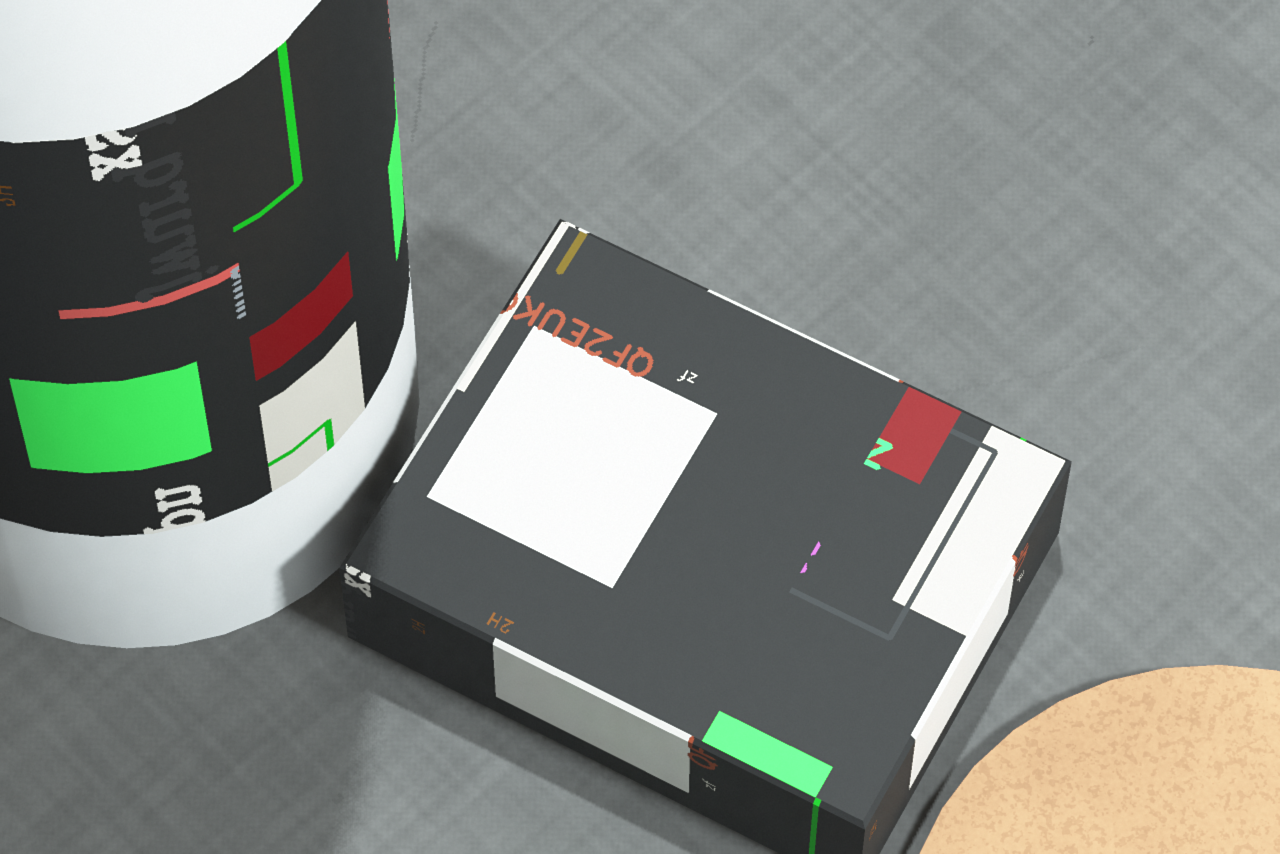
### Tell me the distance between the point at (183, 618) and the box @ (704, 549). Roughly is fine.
~8 cm

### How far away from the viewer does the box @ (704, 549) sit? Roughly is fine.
Roughly 73 cm.

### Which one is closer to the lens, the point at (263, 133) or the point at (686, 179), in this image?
The point at (263, 133) is in front.

